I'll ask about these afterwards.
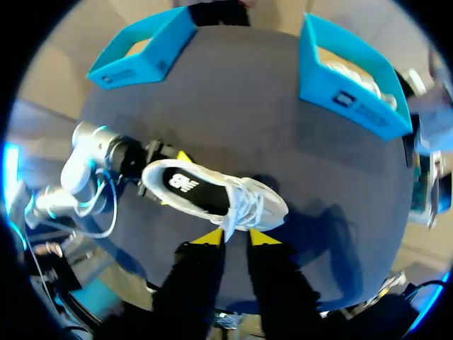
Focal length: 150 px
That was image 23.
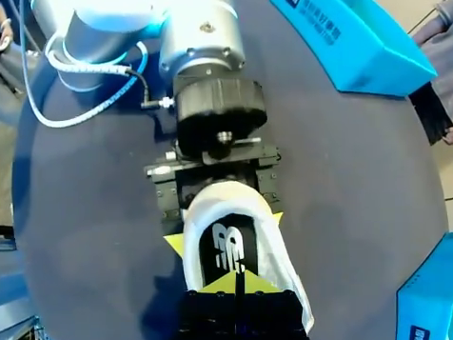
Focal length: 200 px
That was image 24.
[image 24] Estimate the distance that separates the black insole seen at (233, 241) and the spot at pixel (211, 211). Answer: Around 0.08 meters.
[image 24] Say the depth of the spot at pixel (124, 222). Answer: Around 0.22 meters.
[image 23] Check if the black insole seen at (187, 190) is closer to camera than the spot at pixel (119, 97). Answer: Yep.
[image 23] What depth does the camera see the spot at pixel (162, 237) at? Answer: Around 0.33 meters.
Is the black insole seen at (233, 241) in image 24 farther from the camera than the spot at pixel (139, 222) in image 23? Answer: Nope.
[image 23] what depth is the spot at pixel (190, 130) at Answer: Around 0.34 meters.
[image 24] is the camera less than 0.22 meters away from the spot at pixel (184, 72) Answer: Yep.
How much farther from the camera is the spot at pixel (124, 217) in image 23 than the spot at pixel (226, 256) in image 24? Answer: 0.16 meters.
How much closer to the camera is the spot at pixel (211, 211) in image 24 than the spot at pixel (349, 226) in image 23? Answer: 0.19 meters.
